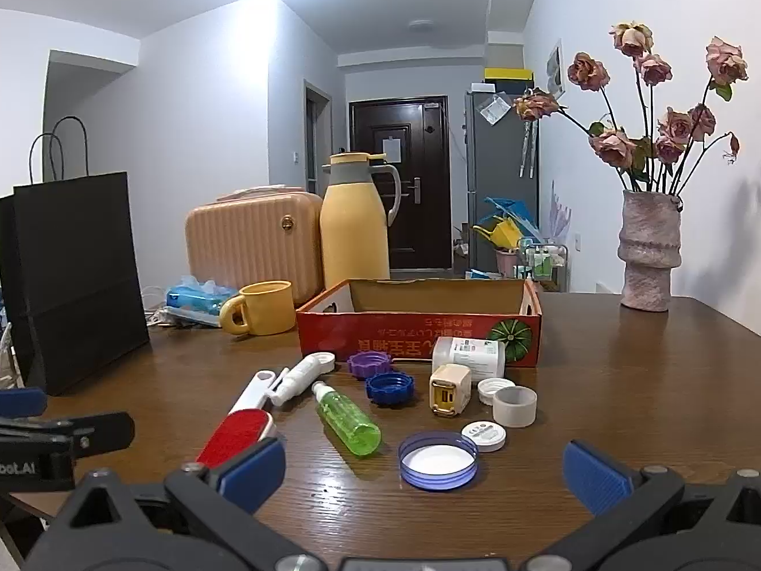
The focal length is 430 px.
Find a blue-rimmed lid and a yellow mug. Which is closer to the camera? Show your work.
Blue-rimmed lid: pixel (438, 462), depth ≈ 35.7 cm
Yellow mug: pixel (266, 311), depth ≈ 69.7 cm
Comparison: 35.7 < 69.7
Closer to the camera: blue-rimmed lid
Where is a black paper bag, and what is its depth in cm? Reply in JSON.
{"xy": [65, 244], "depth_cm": 47.6}
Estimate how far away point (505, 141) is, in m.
3.061
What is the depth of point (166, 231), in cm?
299.1
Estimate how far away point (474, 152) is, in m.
3.121
